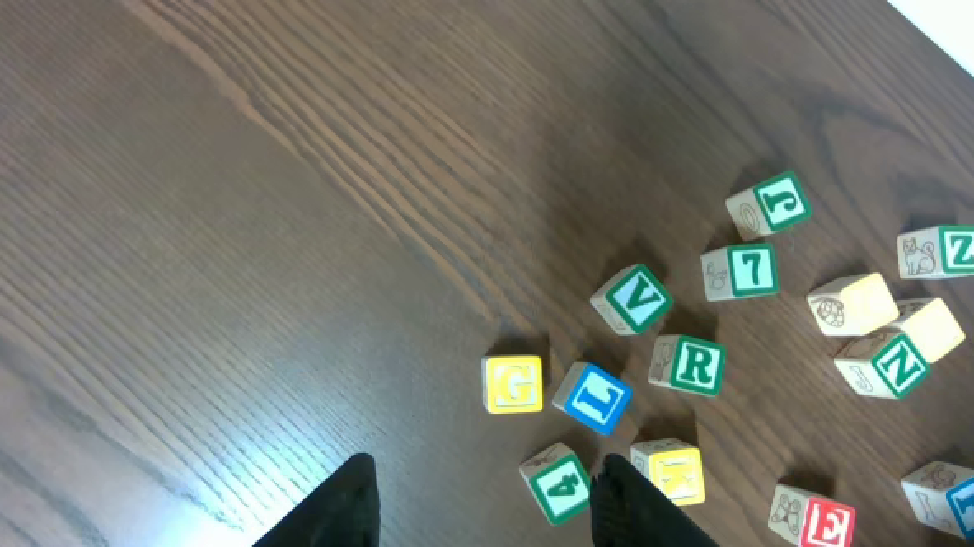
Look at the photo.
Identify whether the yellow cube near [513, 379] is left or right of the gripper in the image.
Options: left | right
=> right
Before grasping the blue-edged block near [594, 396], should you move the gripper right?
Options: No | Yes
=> Yes
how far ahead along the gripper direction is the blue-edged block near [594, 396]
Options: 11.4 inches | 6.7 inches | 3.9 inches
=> 6.7 inches
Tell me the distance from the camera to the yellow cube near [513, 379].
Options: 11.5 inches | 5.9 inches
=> 11.5 inches
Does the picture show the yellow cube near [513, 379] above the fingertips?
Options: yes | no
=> yes
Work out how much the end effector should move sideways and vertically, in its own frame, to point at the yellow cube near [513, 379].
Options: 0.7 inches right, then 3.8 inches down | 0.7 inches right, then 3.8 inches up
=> 0.7 inches right, then 3.8 inches down
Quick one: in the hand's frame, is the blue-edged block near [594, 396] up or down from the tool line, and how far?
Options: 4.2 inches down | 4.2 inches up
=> 4.2 inches down
